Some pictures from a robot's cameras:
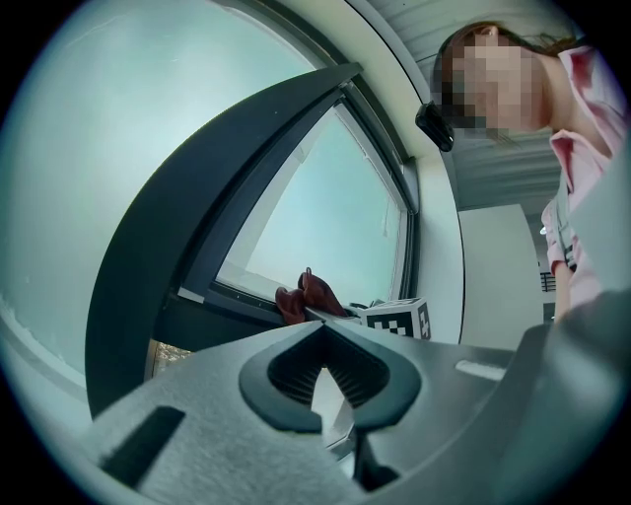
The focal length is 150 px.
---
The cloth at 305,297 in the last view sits 26 cm from the camera.
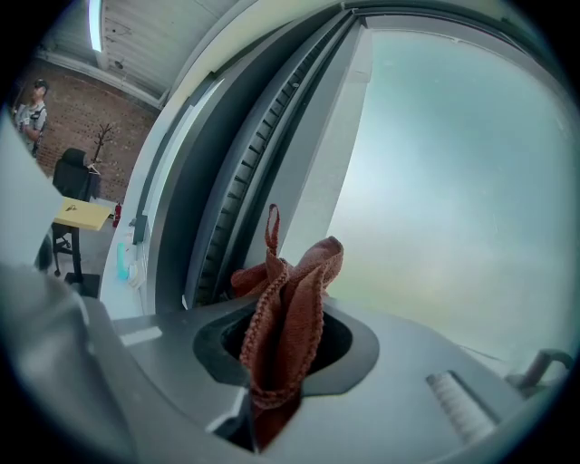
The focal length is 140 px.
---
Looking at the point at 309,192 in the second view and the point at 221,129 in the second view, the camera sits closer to the point at 221,129 in the second view.
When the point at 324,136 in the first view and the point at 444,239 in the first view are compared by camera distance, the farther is the point at 444,239 in the first view.
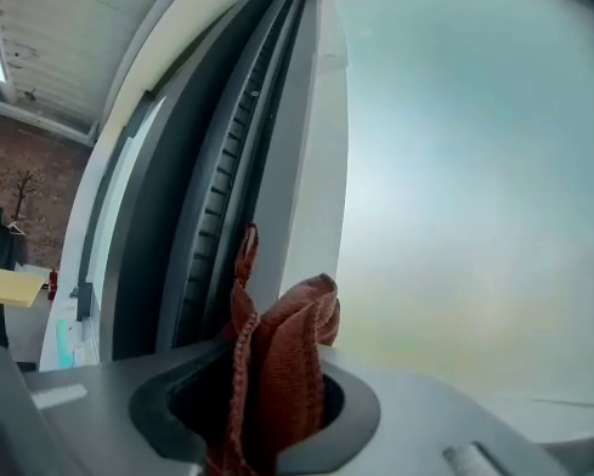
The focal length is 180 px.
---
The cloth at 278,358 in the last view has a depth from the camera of 7 cm.
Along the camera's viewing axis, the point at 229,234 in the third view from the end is 18 cm out.
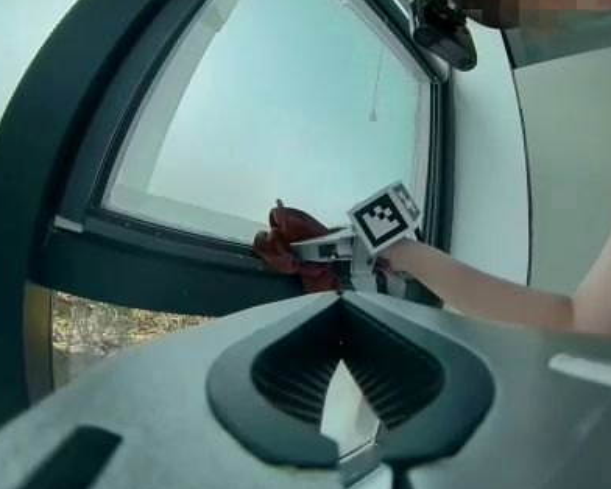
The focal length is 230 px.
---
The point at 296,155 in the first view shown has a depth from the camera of 36 cm.
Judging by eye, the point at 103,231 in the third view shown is 92 cm from the camera.
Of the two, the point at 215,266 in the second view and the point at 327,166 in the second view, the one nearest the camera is the point at 215,266 in the second view.
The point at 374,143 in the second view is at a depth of 13 cm.
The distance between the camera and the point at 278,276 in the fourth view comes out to 39 cm.
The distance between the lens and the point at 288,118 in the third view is 15 cm.
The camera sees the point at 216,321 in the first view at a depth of 17 cm.
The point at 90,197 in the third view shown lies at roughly 135 cm from the camera.
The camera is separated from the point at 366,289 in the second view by 11 cm.
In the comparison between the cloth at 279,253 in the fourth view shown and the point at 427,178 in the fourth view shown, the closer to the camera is the cloth at 279,253 in the fourth view shown.
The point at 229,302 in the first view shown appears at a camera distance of 18 cm.
